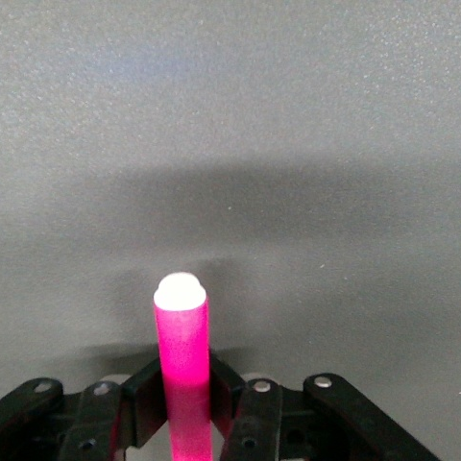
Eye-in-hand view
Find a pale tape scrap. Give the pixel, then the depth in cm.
I can't tell, because I don't see any pale tape scrap.
